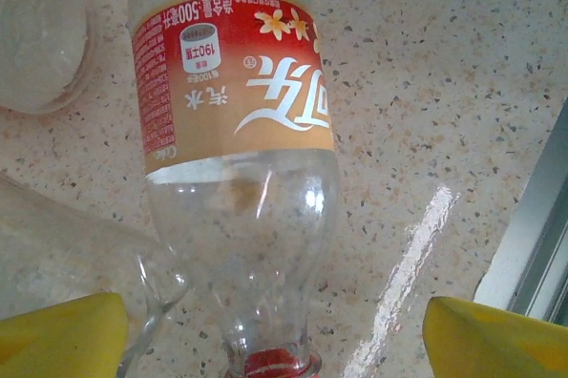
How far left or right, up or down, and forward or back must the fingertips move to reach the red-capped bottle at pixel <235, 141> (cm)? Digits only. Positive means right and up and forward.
-1.0, 3.8, 2.1
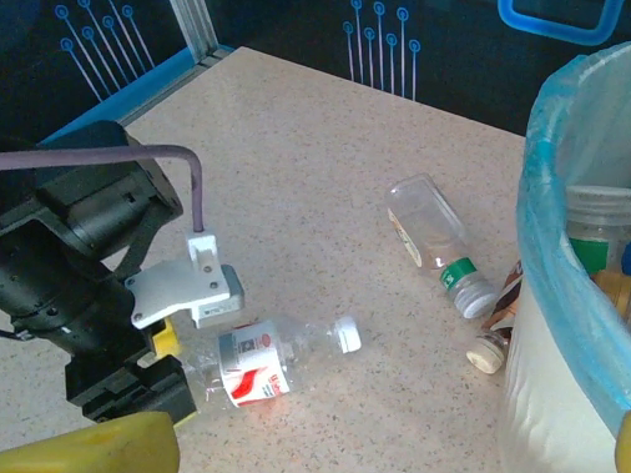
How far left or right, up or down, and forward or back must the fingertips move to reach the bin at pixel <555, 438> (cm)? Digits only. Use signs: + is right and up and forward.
7.9, -11.2, 10.4
